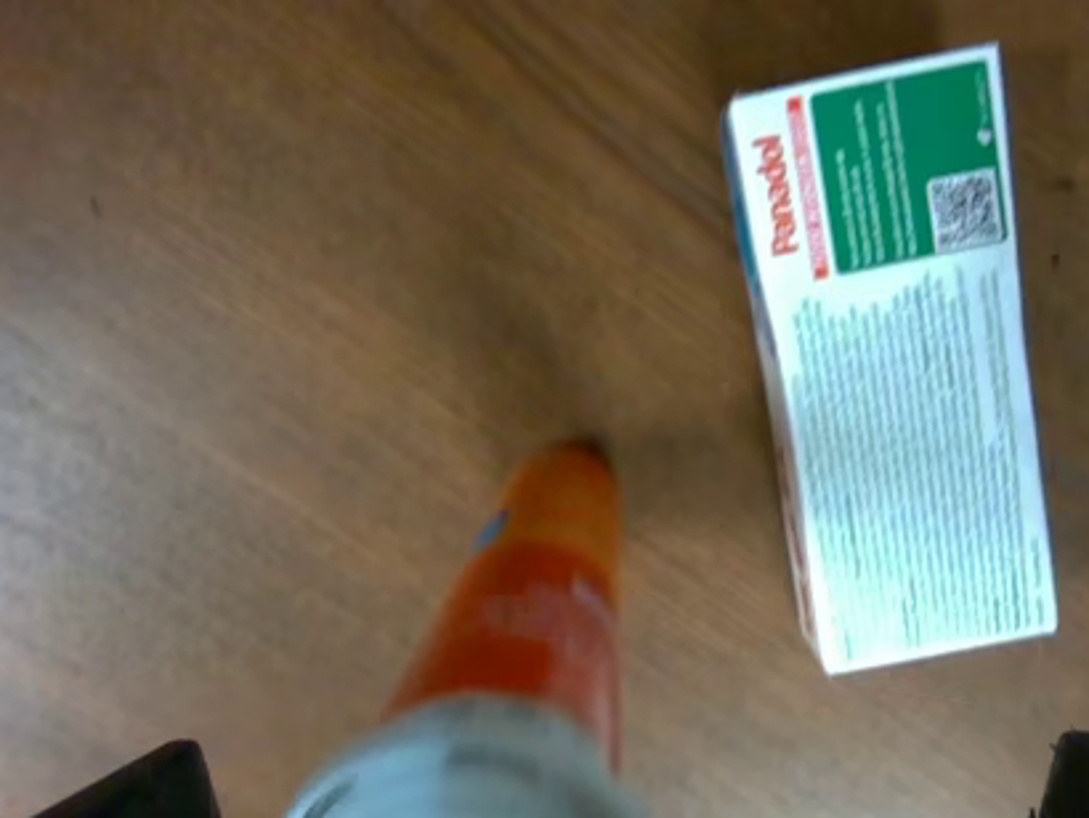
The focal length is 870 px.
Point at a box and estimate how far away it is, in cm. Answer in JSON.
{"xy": [867, 147], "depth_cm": 16.2}
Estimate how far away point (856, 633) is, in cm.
18.7
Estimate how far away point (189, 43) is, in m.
0.182
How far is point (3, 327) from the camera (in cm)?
19.4
